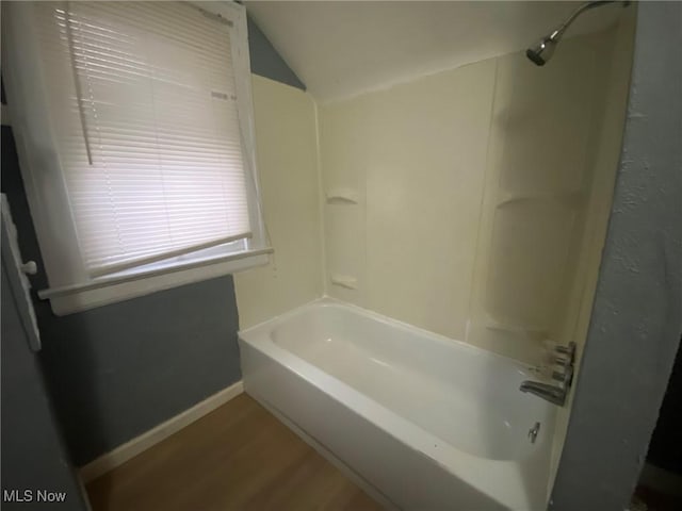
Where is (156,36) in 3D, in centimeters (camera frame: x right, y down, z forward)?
(-79, -94, 115)

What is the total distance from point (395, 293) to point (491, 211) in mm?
739

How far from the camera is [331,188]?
187 cm

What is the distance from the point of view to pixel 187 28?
123 cm

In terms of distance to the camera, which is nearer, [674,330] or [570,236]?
[674,330]

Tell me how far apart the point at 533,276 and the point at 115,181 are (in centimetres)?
186

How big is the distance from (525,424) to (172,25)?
7.81ft

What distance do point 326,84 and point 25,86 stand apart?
1.31 metres

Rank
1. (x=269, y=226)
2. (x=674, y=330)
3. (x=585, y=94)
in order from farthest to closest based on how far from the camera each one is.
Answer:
(x=269, y=226) > (x=585, y=94) > (x=674, y=330)

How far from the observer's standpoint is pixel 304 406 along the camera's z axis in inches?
49.6

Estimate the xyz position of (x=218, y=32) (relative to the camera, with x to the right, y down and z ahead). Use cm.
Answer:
(-60, -110, 132)

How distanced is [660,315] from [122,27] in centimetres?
182

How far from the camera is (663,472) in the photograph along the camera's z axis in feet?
3.49

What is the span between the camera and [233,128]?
4.65 ft

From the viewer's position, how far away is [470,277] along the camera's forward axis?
142 centimetres

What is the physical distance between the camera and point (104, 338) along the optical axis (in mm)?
1150

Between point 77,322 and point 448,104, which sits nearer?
point 77,322

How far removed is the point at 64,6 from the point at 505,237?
1.97 metres

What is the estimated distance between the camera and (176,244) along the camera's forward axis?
1291 millimetres

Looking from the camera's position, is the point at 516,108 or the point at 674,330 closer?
the point at 674,330

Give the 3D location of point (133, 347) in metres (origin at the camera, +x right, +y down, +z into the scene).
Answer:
(-0.96, 0.43, 1.23)

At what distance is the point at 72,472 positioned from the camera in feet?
2.53

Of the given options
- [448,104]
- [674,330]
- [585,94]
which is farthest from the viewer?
[448,104]
